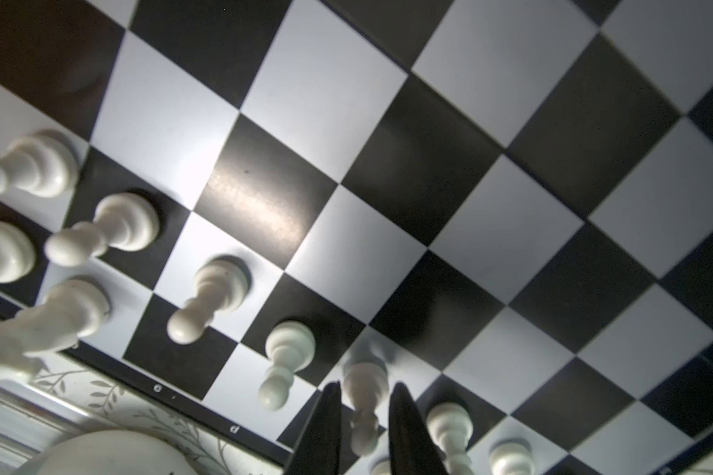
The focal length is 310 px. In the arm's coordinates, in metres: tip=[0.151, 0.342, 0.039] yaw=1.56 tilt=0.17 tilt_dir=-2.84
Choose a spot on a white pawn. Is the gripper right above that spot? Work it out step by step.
White pawn: pixel (363, 399)
Spot straight below the gripper: (364, 400)
Offset right in the picture ≈ 0.000 m
Offset up in the picture ≈ 0.000 m
Picture right, in the arm's axes = (cos(yaw), sin(yaw)) = (cos(1.56), sin(1.56)) = (0.011, 1.000)
Picture up, in the arm's axes = (-sin(yaw), cos(yaw)) = (-1.000, 0.011)
Move = offset right × picture right + offset up × picture up = 0.000 × (0.011, 1.000) + 0.000 × (-1.000, 0.011) = (0.000, 0.000) m
Target = tip + move = (0.151, 0.342) + (0.000, 0.000) = (0.151, 0.342) m
Distance to move = √(0.000² + 0.000²) = 0.000 m
Lined up (within 0.02 m)? 0.000 < 0.02, so yes
